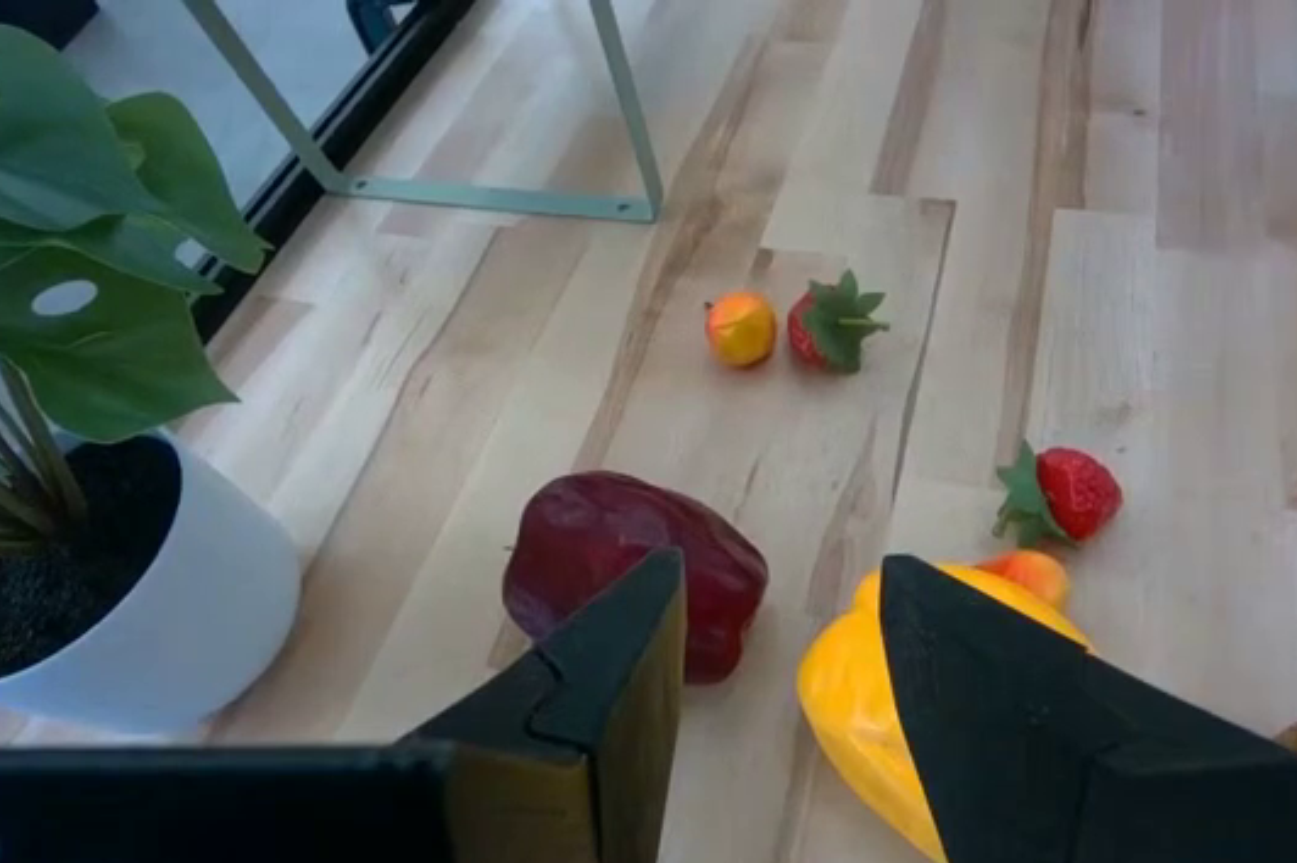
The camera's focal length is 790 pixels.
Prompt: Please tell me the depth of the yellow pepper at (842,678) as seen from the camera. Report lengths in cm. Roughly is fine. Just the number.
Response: 21

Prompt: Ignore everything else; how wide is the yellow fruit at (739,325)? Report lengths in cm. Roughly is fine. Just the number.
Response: 3

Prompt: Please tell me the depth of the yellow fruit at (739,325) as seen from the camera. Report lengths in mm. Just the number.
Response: 326

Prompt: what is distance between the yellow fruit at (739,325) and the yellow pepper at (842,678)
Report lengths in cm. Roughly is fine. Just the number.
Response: 16

